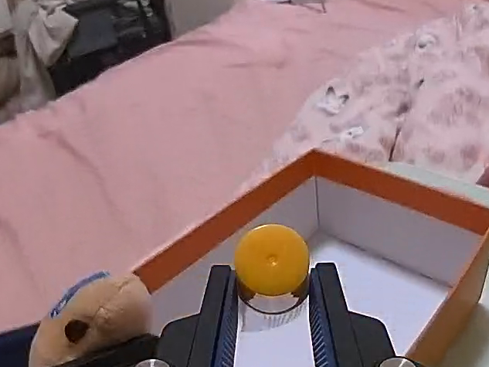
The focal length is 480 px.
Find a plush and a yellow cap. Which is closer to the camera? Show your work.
Plush: pixel (106, 309), depth ~ 13.2 cm
Yellow cap: pixel (269, 257), depth ~ 10.7 cm
Comparison: 10.7 < 13.2
Closer: yellow cap
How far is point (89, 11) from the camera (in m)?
1.510
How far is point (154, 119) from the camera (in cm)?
82.8
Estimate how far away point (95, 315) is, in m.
0.129
